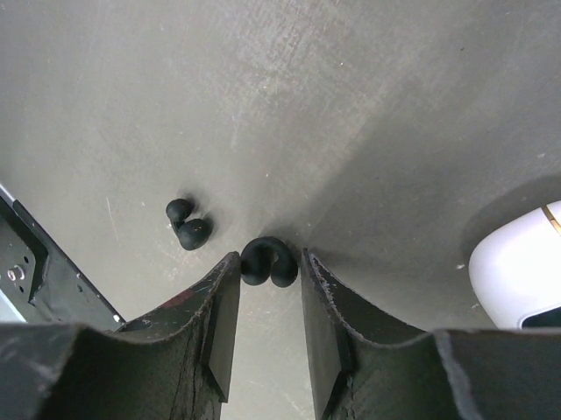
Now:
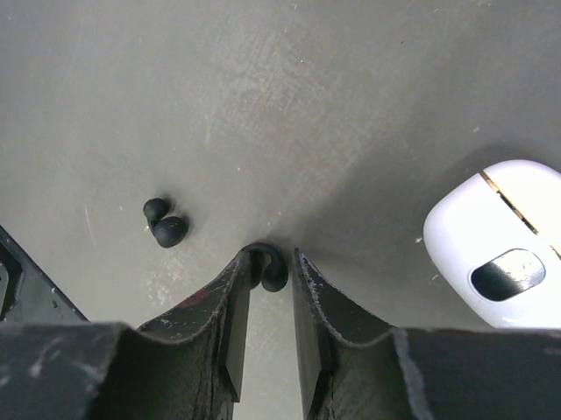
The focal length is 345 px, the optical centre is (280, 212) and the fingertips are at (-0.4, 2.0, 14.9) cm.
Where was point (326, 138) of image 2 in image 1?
[365, 151]
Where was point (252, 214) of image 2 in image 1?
[280, 223]
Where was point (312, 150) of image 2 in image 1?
[348, 163]
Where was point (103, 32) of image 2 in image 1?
[122, 18]
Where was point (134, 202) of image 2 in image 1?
[156, 199]
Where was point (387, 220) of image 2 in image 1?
[426, 243]
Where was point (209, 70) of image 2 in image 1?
[236, 67]
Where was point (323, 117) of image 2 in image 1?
[363, 128]
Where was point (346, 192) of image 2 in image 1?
[384, 209]
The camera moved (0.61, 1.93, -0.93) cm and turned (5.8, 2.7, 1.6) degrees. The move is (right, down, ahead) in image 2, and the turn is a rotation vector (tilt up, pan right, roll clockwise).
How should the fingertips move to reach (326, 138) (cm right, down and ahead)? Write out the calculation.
Same point in image 1: (365, 151)
Lens distortion: small
With the camera's turn undone = (365, 151) rotated by (-5.8, -2.7, -1.6) degrees = (346, 185)
Parallax in y = 185 - 138 = 47 px
Pixels from centre = 185 - 212 = -27 px
Depth = (focal length * move down - pixels from centre * move ahead) / parallax = (345 * 1.93 - (-27) * (-0.93)) / 47 = (665.85 - 25.11) / 47 = 640.74 / 47 = 13.6 cm
Right of the camera = (x - centre x) * depth / focal length = (326 - 280) * 13.6 / 345 = 1.8 cm
Down from the camera = (y - centre y) * depth / focal length = (138 - 212) * 13.6 / 345 = -2.9 cm
From the fingertips = (right, down, depth) - fingertips = (1.8, -2.9, 13.6) - (-0.4, 2.0, 14.9) = (2.2, -4.9, -1.3) cm
Would closing now pinch that exact spot? no
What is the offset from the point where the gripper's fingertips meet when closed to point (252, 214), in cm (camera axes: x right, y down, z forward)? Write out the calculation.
Same point in image 1: (280, 223)
Lens distortion: small
With the camera's turn undone = (280, 223) rotated by (-5.8, -2.7, -1.6) degrees = (264, 258)
Parallax in y = 258 - 214 = 44 px
Pixels from centre = 258 - 212 = 46 px
Depth = (focal length * move down - pixels from centre * move ahead) / parallax = (345 * 1.93 - 46 * (-0.93)) / 44 = (665.85 - (-42.78)) / 44 = 708.63 / 44 = 16.1 cm
Right of the camera = (x - centre x) * depth / focal length = (252 - 280) * 16.1 / 345 = -1.3 cm
Down from the camera = (y - centre y) * depth / focal length = (214 - 212) * 16.1 / 345 = 0.1 cm
From the fingertips = (right, down, depth) - fingertips = (-1.3, 0.1, 16.1) - (-0.4, 2.0, 14.9) = (-0.9, -1.9, 1.2) cm
Would closing now pinch that exact spot? no
